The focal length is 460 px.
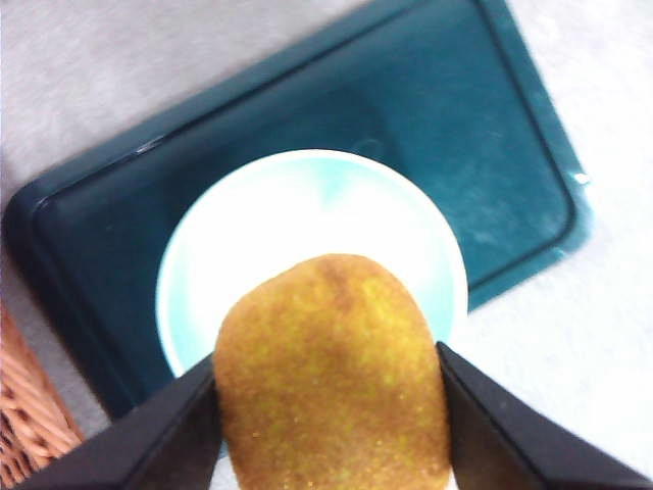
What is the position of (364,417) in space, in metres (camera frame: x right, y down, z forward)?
(0.006, 0.033, 0.089)

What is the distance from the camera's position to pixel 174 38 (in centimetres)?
22.7

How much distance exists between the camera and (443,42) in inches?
9.33

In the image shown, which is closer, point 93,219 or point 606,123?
point 93,219

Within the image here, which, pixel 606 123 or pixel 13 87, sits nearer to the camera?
pixel 13 87

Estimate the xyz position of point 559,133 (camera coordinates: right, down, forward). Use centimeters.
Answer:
(11.7, -5.8, 24.2)

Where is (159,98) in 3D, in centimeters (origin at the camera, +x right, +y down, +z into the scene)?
(-8.6, -7.2, 22.8)

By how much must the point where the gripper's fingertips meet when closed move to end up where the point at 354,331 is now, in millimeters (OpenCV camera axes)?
(3, -13, -33)

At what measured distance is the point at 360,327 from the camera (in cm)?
9.1

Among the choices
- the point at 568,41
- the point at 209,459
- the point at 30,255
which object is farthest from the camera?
the point at 568,41

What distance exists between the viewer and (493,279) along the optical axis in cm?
24.9

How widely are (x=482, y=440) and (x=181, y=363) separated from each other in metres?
0.129

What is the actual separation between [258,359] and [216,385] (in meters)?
0.017

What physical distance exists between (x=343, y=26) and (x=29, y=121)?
159 millimetres

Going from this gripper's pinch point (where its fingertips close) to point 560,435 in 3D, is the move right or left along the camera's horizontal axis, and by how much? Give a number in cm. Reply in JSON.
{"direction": "right", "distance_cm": 3.7}

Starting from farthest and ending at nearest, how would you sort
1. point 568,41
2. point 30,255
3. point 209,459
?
point 568,41 > point 30,255 > point 209,459

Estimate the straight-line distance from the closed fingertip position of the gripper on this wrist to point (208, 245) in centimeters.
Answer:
10.7

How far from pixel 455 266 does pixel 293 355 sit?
0.390ft

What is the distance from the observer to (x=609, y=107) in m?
0.252

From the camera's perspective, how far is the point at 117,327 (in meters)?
0.228

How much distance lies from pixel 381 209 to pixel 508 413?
13.9cm

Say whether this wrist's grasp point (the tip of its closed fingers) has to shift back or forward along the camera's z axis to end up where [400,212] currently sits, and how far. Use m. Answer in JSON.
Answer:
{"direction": "forward", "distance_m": 0.084}

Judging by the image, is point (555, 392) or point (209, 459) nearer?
point (209, 459)

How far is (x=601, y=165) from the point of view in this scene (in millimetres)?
254

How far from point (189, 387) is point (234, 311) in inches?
0.70

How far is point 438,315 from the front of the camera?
201mm

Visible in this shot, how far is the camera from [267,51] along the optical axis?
0.232 m
